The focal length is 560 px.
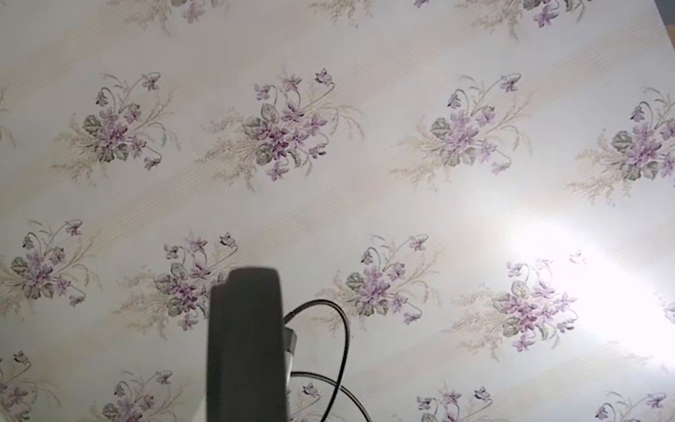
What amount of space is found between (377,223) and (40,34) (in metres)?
0.49

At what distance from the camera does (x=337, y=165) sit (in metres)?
0.73

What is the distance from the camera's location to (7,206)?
0.70m

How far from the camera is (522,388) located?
2.695 feet

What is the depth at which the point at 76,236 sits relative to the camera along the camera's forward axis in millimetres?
725

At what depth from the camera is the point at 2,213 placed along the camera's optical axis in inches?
27.83

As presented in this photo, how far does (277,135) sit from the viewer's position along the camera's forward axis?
717mm

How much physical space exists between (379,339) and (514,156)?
0.932 ft

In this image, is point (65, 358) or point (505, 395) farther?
point (505, 395)

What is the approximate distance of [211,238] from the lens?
2.437 ft

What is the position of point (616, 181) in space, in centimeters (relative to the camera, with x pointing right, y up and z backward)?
(33.9, 3.7, -76.5)

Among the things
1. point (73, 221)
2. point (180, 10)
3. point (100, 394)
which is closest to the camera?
point (180, 10)

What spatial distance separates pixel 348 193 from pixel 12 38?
0.47 meters

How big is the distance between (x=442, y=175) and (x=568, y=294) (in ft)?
0.73

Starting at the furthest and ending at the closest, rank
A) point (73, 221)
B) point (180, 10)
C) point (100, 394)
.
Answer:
point (100, 394), point (73, 221), point (180, 10)

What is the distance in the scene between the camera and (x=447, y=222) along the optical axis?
76.4 cm

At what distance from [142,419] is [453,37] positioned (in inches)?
25.37

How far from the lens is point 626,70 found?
2.404 feet

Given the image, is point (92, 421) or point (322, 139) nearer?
point (322, 139)

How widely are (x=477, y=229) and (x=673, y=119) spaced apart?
0.26 meters

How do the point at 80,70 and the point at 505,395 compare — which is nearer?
the point at 80,70

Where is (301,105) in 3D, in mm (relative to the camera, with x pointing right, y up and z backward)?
(-49, 126, -711)

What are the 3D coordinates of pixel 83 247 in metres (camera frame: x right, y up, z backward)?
(-0.347, -0.047, -0.729)
